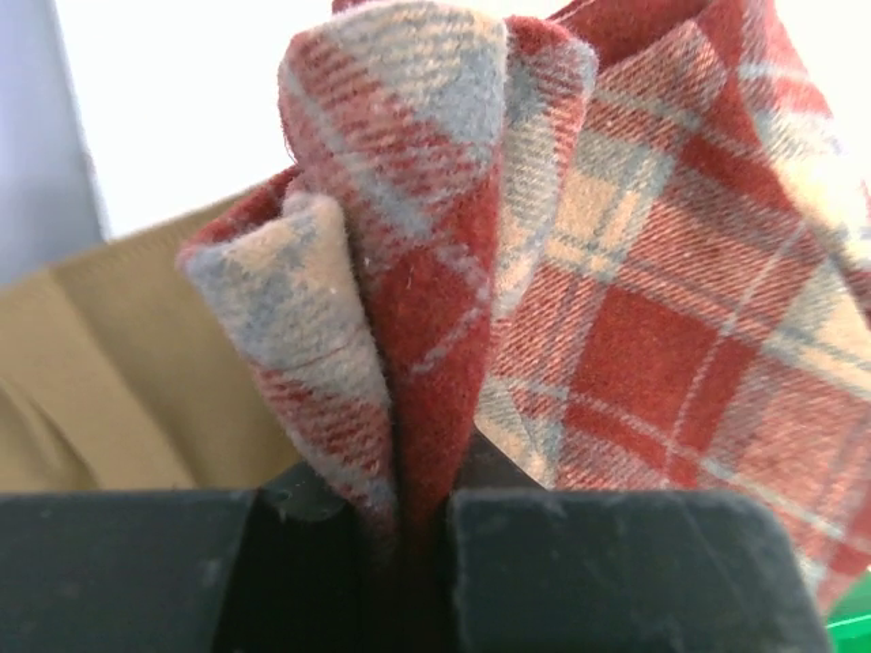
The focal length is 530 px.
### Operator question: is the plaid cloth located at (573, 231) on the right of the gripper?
yes

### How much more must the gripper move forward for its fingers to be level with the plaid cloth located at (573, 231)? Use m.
Roughly 0.032 meters ahead of the tips.

